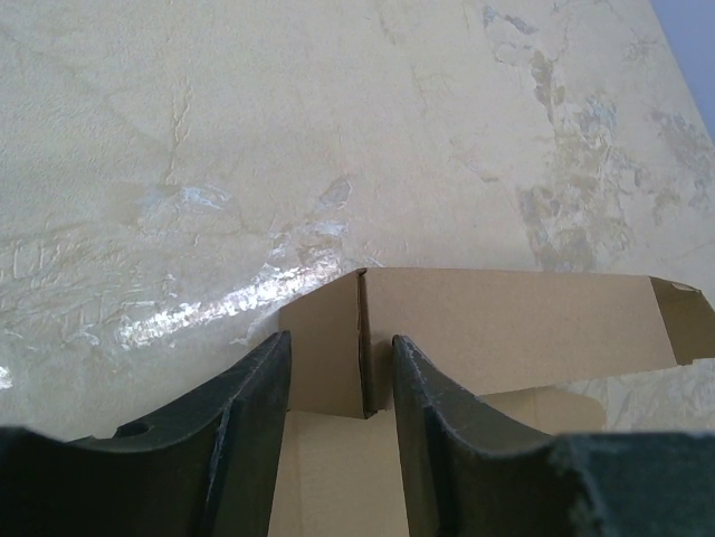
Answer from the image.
Q: Could you work out the distance between the spot at (x=421, y=347) and the spot at (x=549, y=312)? Report lengths in cm. A rough figure will do.
A: 7 cm
Q: the spot at (x=549, y=312) or the spot at (x=365, y=359) nearer to camera
A: the spot at (x=365, y=359)
Q: Which of the spot at (x=421, y=347) or the spot at (x=625, y=103) is the shorter distance from the camera?
A: the spot at (x=421, y=347)
Q: Assess if the spot at (x=307, y=461) is at a larger distance from the camera than the spot at (x=607, y=212). Write 1 for yes and 0 for no.
A: 0
